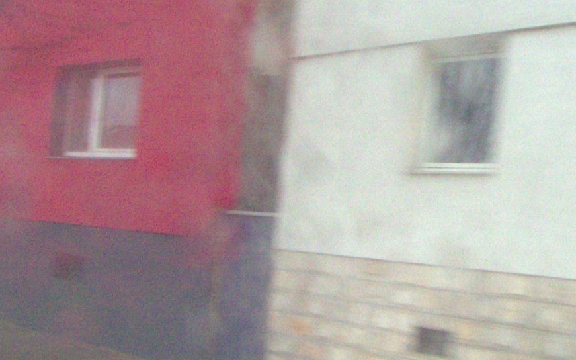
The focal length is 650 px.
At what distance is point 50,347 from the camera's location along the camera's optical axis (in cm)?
804

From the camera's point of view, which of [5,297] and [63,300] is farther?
[5,297]

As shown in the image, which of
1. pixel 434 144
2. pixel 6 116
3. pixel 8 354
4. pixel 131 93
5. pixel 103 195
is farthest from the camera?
pixel 6 116

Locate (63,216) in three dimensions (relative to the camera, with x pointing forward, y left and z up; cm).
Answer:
(915, 293, -49)

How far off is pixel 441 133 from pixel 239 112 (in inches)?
98.2

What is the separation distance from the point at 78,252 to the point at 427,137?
5072 millimetres

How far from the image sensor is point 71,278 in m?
9.21

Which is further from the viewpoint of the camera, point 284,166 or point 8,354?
point 8,354

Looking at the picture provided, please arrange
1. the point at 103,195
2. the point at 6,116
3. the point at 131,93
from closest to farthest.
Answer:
the point at 103,195 < the point at 131,93 < the point at 6,116

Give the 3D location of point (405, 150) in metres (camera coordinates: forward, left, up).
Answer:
(6.02, -1.08, 0.26)

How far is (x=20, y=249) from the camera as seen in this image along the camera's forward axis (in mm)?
9706

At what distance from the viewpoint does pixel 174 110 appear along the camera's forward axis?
8.10 meters

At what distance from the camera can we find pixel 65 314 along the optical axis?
29.1ft

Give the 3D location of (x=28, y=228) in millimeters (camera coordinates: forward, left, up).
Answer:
(9613, 3560, -687)

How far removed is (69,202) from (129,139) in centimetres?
111

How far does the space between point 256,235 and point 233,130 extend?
4.07 ft

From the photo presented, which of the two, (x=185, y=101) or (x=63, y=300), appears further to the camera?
(x=63, y=300)

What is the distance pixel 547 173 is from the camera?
16.5ft

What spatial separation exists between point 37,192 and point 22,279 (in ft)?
3.92

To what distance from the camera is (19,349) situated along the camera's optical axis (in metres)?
7.73

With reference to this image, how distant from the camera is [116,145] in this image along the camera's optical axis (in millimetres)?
9357

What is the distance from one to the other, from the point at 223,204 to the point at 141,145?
4.65 feet

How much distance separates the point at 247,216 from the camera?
776cm
